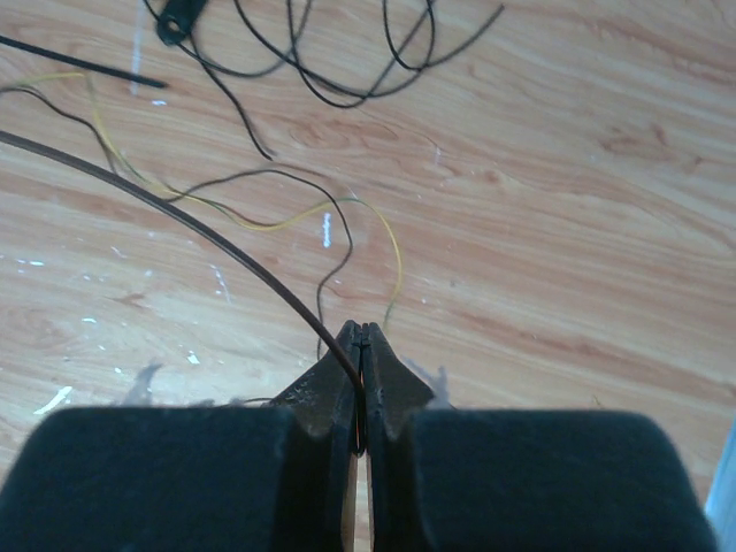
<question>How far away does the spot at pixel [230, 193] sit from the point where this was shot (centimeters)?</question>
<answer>33.9</answer>
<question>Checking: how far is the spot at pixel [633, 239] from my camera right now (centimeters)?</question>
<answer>36.1</answer>
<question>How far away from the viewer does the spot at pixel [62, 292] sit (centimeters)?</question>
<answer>33.7</answer>
